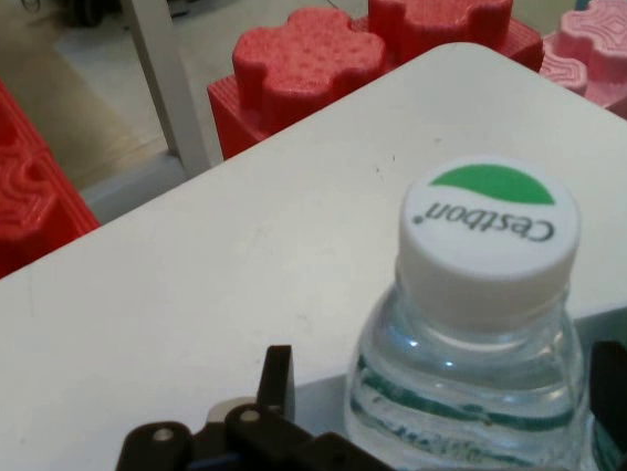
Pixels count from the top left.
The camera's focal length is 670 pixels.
Range to point [333, 320]? Roughly is fine.
Answer: 344 mm from the camera.
Need depth of point [150, 380] from the camera. Roughly is fine.
Answer: Point [150, 380] sits about 329 mm away.
Which is farther away in this picture, point [76, 431] or point [337, 129]?
Answer: Point [337, 129] lies farther out.
Checking: how far is point [259, 39] from my camera right now? Roughly is fine.
Answer: The depth is 611 mm.
How far off is point [94, 407] from whoever took this picture? Roughly is fine.
Answer: The camera is 321 mm from point [94, 407].
What's the z-distance of point [107, 295] from the camera? Roughly is fine.
Answer: Approximately 368 mm.
How far is point [337, 129] away from point [150, 380]? Roughly is fine.
Answer: My estimate is 207 mm.
